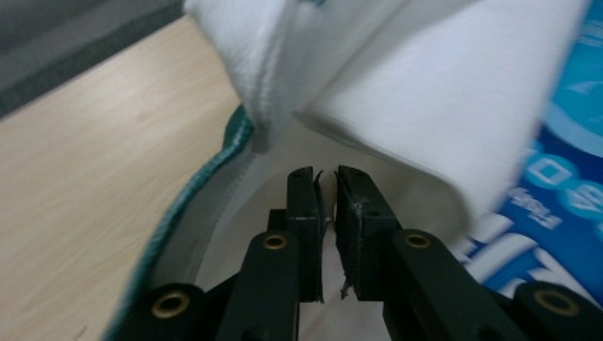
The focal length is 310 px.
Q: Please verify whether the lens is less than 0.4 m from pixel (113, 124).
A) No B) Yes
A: B
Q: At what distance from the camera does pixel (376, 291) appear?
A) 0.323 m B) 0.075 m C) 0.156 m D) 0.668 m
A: B
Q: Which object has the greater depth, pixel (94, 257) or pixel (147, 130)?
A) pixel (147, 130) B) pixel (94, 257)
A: A
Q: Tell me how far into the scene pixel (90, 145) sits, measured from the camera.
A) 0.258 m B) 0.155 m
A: A
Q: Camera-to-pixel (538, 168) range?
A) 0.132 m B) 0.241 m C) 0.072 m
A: A
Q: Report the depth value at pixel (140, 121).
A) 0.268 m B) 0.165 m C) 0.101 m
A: A
